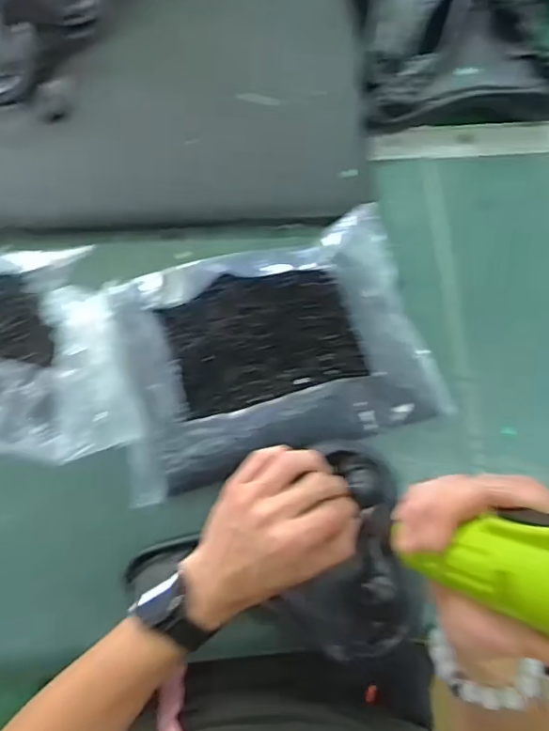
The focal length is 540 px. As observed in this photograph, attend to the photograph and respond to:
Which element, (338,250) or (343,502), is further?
(338,250)

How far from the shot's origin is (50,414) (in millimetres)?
503

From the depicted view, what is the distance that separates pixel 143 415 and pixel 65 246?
0.21 meters

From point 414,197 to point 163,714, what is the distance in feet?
1.94

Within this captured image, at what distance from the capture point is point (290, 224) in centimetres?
58.7

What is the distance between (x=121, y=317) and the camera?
530 mm

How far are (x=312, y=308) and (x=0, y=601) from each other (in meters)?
0.42

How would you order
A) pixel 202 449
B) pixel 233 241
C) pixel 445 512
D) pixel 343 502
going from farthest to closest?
pixel 233 241, pixel 202 449, pixel 343 502, pixel 445 512

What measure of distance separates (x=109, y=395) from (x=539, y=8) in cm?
66.1

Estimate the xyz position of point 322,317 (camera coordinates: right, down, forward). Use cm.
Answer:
(4.8, -4.8, 53.6)

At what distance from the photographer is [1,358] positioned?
523 mm

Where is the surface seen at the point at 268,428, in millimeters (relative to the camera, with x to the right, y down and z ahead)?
(-6, 60, 508)

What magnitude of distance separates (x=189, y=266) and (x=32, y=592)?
370mm

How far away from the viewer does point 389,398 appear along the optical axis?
20.70 inches

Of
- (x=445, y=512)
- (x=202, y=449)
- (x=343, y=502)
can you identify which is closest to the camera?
(x=445, y=512)

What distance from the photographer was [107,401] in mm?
513

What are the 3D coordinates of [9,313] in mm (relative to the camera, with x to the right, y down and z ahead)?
(-278, -55, 563)

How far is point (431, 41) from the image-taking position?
1.983ft

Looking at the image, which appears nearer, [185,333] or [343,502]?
[343,502]

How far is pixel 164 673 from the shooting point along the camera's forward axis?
383mm

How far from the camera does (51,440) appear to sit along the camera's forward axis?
1.644 feet

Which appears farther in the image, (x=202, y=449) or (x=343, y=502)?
(x=202, y=449)

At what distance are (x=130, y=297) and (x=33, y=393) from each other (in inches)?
5.11
